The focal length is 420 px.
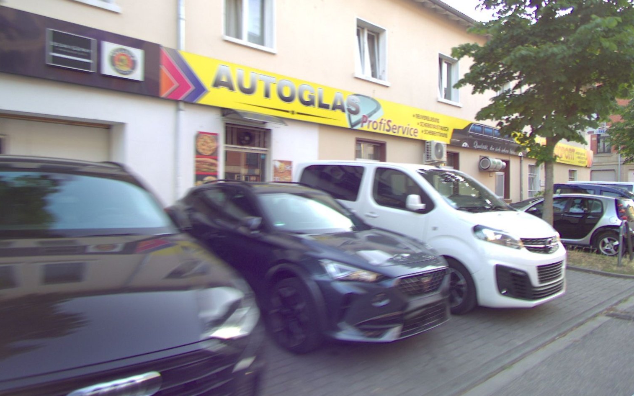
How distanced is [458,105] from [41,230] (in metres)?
15.7

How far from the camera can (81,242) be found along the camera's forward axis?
2.45m

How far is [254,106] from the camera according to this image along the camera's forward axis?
978 centimetres

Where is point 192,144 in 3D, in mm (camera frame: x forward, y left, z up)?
(8943, 2696, 1116)

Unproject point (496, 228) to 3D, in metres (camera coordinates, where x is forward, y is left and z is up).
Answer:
(4.94, -2.11, -0.34)

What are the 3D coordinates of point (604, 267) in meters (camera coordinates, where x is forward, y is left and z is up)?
(8.33, -5.65, -1.31)

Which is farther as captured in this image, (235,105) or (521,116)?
(521,116)

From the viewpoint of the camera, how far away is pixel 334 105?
11511mm

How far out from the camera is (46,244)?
2.36 meters

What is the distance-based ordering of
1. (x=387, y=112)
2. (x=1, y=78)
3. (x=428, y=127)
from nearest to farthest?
(x=1, y=78) → (x=387, y=112) → (x=428, y=127)

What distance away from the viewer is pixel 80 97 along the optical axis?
7.49 metres

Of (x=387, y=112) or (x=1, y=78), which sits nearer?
(x=1, y=78)

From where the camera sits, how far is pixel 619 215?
10.2 meters

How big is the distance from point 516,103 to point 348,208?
21.2ft

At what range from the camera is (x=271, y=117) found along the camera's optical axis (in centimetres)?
945

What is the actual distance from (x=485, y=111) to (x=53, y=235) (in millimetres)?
9430

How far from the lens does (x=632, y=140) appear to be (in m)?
19.7

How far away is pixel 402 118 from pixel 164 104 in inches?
304

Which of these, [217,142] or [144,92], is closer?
[144,92]

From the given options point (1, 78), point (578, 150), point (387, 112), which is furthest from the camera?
point (578, 150)

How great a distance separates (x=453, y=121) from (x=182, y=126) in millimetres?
10462

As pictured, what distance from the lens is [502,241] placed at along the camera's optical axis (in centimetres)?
488

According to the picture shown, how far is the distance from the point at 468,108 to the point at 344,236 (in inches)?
556
